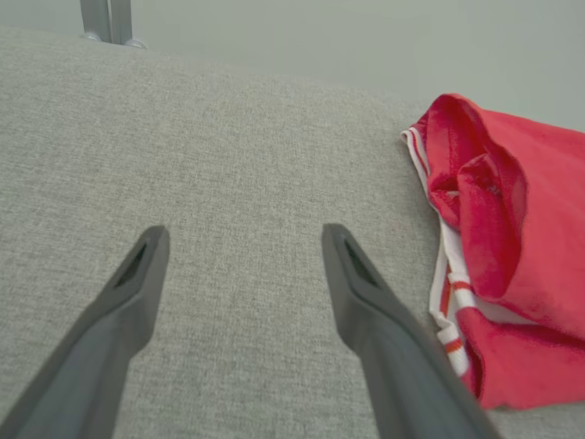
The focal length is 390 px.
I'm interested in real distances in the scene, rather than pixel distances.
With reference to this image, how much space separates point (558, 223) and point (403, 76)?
49.4 centimetres

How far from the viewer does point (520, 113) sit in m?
0.676

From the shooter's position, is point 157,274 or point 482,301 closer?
point 157,274

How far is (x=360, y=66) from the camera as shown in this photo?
23.86 inches

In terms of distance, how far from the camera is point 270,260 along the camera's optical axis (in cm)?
17.3

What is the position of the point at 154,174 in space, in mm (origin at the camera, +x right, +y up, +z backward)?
(-70, 23, -188)

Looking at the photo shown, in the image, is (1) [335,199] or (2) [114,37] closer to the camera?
(1) [335,199]

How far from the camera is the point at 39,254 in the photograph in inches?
5.56

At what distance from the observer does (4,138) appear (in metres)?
0.176

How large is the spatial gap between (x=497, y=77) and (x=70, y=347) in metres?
0.706

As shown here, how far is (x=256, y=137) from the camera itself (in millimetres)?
235

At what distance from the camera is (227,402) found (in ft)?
0.427

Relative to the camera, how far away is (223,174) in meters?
0.203

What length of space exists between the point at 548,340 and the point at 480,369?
1.31 inches

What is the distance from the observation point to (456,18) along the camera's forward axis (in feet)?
1.840

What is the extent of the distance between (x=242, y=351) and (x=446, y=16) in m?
0.580

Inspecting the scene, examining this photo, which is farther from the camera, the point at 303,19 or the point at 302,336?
the point at 303,19

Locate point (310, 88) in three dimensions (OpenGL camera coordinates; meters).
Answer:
(0.014, 0.107, -0.319)

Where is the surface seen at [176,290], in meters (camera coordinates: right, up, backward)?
(-0.046, -0.029, -0.150)

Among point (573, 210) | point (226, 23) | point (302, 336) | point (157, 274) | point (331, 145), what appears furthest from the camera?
point (226, 23)

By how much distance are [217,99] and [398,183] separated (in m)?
0.129

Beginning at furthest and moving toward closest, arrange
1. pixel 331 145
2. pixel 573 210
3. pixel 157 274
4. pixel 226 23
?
pixel 226 23 > pixel 331 145 > pixel 573 210 > pixel 157 274

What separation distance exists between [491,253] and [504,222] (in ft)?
0.054
